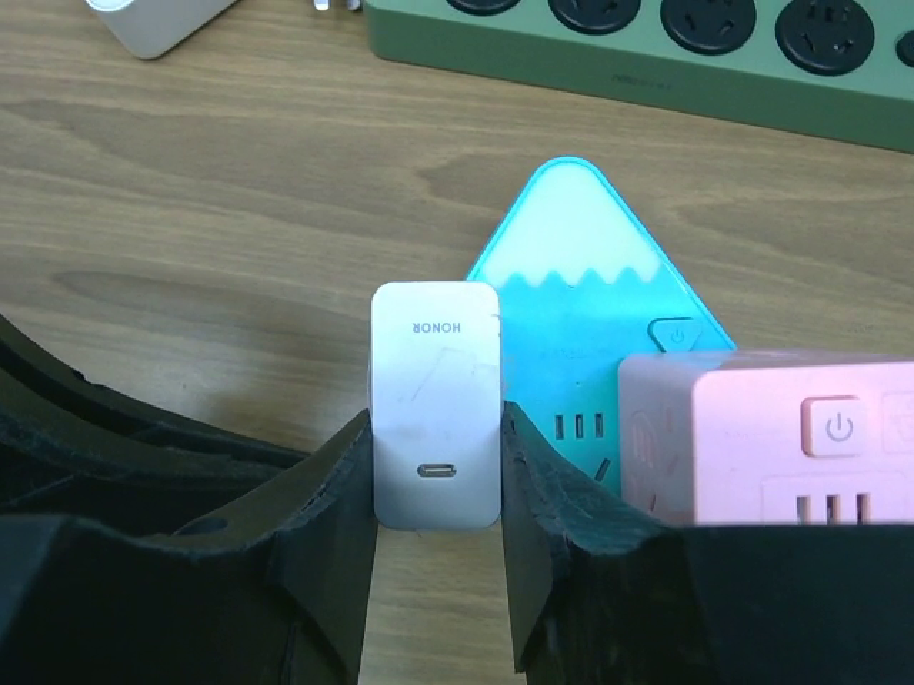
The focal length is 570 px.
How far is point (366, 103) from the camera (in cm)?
24.3
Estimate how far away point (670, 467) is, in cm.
13.1
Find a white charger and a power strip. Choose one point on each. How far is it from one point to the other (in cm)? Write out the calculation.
White charger: pixel (436, 406), depth ~ 12.5 cm
Power strip: pixel (817, 67), depth ~ 20.9 cm
Difference across the image ~ 18.3 cm
Depth difference = 20.9 - 12.5 = 8.4 cm
Straight-line distance = sqrt(difference across the image**2 + depth difference**2) = sqrt(18.3**2 + 8.4**2) = 20.1 cm
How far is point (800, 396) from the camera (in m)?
0.118
